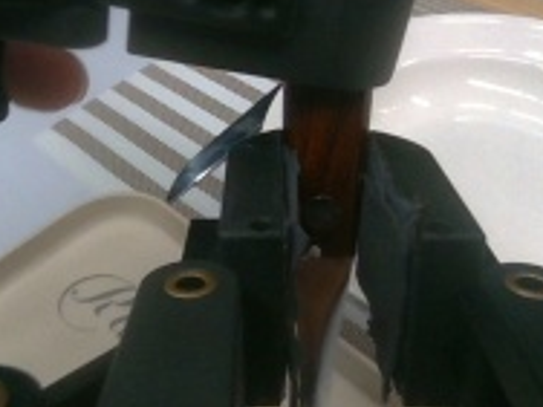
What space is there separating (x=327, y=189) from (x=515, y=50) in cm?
28.7

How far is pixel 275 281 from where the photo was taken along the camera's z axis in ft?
0.24

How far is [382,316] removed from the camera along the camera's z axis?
8.5 cm

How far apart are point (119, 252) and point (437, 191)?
236 millimetres

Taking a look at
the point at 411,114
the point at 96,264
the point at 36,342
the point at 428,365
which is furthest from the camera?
the point at 411,114

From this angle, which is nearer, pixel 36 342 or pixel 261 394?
pixel 261 394

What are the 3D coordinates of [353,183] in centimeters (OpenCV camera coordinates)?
(1.2, -0.3, 9.3)

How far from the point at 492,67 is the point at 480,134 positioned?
0.04 metres

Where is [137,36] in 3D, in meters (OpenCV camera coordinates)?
(-0.018, -0.023, 0.084)

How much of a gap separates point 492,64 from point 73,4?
11.96 inches

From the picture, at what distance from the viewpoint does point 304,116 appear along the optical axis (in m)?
0.09

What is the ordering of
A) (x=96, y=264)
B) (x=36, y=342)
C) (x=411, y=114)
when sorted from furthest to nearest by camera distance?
(x=411, y=114) → (x=96, y=264) → (x=36, y=342)

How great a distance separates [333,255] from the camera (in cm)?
9.5

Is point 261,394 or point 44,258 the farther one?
point 44,258

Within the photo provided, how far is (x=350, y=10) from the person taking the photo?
70mm

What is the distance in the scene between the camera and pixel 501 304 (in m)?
0.07

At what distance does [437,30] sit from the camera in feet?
1.14

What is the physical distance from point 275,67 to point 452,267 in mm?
34

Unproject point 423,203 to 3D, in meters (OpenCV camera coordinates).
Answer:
(0.019, 0.000, 0.079)

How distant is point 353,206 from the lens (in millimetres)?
94

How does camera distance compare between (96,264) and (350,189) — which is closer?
(350,189)

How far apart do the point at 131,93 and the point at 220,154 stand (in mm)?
84

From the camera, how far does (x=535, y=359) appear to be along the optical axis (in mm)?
59
